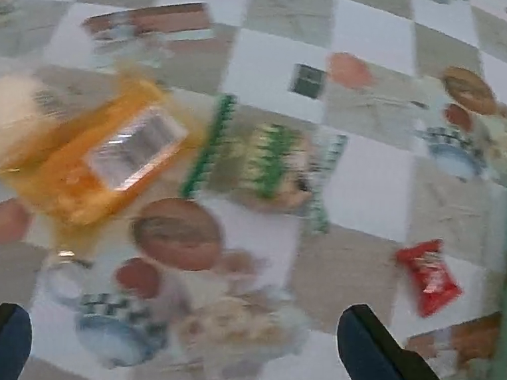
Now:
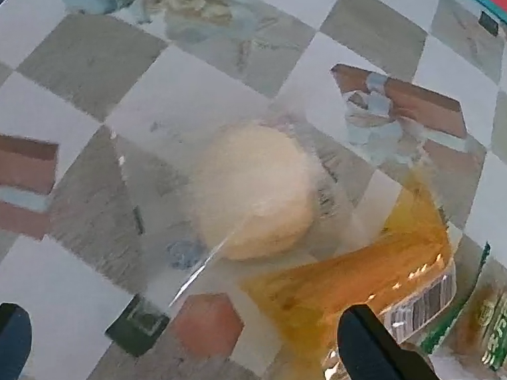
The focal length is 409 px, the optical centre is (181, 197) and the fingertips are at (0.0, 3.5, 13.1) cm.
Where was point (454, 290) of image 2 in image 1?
[181, 136]
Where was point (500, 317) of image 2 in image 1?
[254, 148]
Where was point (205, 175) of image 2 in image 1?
out of view
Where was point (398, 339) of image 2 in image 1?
[116, 187]
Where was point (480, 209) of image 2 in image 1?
[236, 75]
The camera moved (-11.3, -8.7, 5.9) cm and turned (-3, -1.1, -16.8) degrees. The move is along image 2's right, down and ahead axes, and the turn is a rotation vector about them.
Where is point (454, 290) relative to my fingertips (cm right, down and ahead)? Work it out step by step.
Match in image 1: (181, 136)
Lens distortion: too large to triangulate
Depth ≈ 15.5 cm
Right of the camera ≈ 12.6 cm
Down from the camera ≈ 4.3 cm
From the fingertips = (right, down, depth) − fingertips = (12.6, 4.3, 15.5) − (0.0, 3.5, 13.1) = (12.6, 0.8, 2.4) cm
Between the fingers? no
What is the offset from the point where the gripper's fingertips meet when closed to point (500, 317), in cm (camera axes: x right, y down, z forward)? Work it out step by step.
Match in image 1: (254, 148)
Lens distortion: too large to triangulate
Depth ≈ 15.8 cm
Right of the camera ≈ 16.6 cm
Down from the camera ≈ 6.3 cm
From the fingertips = (right, down, depth) − fingertips = (16.6, 6.3, 15.8) − (0.0, 3.5, 13.1) = (16.6, 2.8, 2.7) cm
Between the fingers? no
